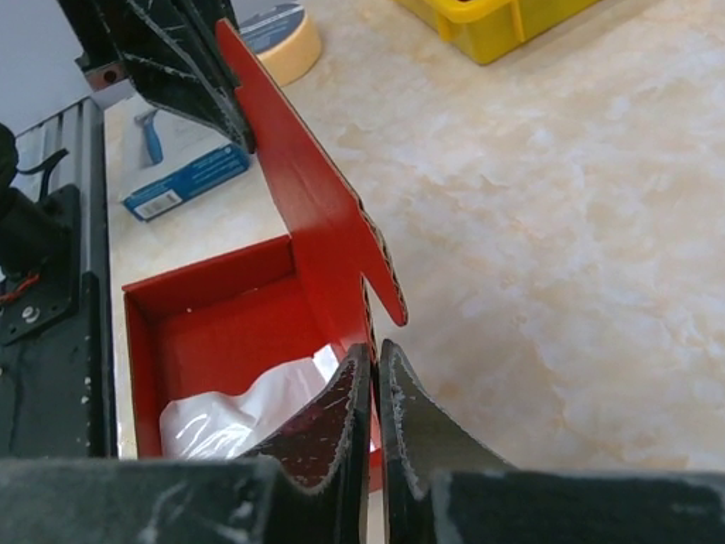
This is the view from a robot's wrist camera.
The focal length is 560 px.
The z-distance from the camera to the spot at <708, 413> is 24.6cm.
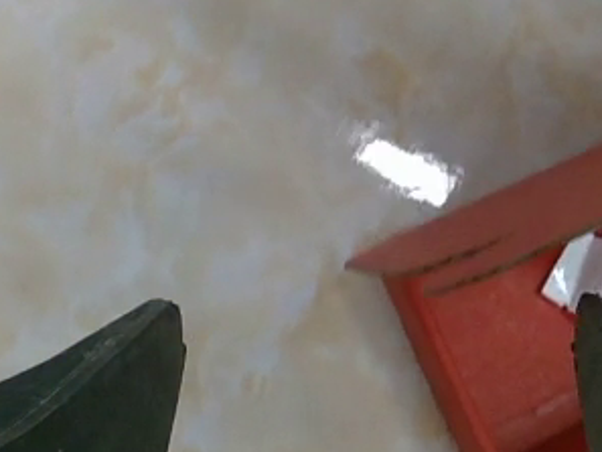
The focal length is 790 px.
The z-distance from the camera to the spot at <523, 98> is 26.4cm.
